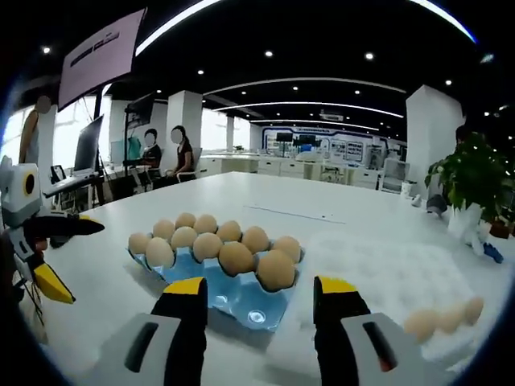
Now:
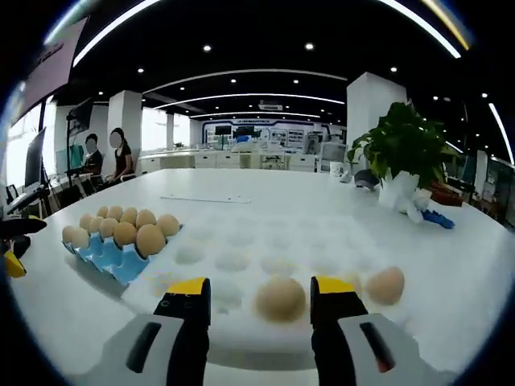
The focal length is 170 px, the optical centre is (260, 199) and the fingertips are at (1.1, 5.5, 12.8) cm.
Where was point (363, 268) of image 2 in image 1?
[459, 300]
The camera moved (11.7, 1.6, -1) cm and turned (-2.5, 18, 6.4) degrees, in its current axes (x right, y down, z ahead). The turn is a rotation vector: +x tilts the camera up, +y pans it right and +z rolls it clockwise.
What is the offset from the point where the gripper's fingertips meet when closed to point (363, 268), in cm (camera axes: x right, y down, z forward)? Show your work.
In image 1: (459, 300)
Lens distortion: too large to triangulate
Depth ≈ 15.8 cm
Right of the camera ≈ 11.9 cm
Down from the camera ≈ 8.0 cm
From the fingertips = (right, down, depth) - fingertips = (11.9, 8.0, 15.8) - (1.1, 5.5, 12.8) = (10.8, 2.5, 3.0) cm
Between the fingers? no
